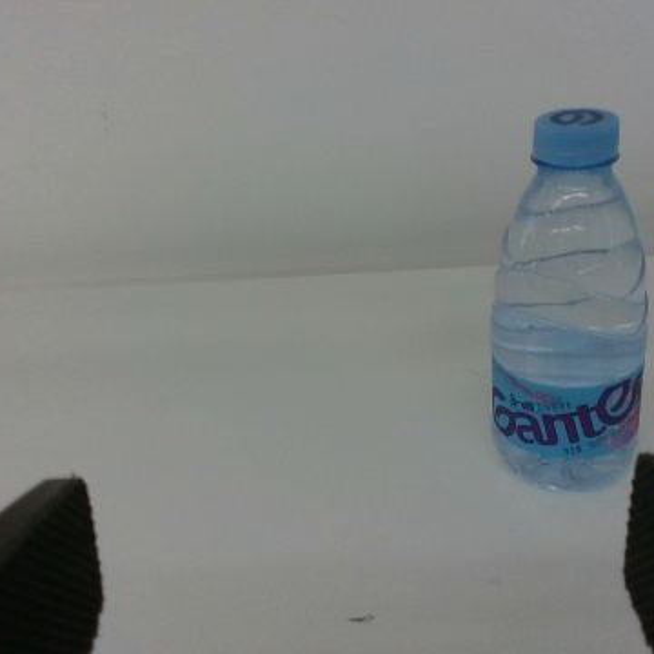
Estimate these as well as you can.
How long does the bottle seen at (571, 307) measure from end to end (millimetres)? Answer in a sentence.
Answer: The longest side of the bottle seen at (571, 307) is approximately 159 millimetres.
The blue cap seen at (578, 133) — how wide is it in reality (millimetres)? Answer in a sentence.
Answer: The physical width of the blue cap seen at (578, 133) comes out to 30 millimetres.
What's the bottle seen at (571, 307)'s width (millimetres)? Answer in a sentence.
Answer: The bottle seen at (571, 307) is approximately 60 millimetres in width.
